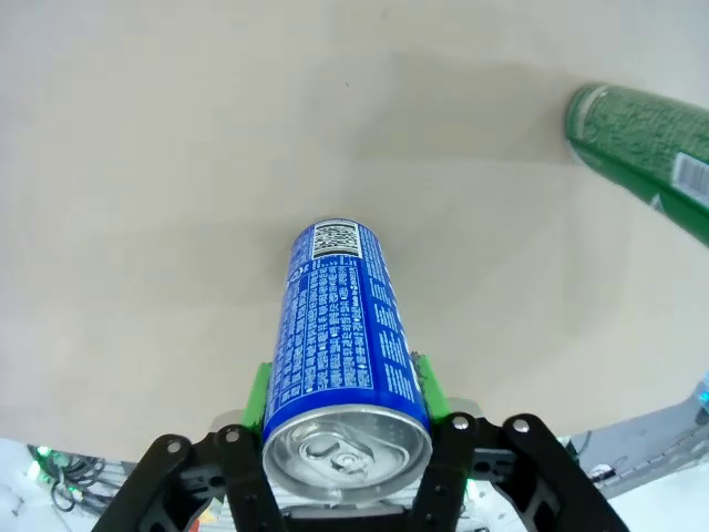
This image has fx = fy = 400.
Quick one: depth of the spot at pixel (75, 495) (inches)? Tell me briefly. 18.5 in.
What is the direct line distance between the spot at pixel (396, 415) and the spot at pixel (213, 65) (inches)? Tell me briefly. 7.0 in
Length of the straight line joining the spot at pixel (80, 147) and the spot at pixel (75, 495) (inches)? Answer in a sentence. It comes to 24.1 in.
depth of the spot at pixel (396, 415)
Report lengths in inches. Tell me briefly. Looks like 3.8 in.
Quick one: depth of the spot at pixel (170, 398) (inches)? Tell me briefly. 10.8 in or so.
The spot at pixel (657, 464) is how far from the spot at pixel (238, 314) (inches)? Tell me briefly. 139.3 in
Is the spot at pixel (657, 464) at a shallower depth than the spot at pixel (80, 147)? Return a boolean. false
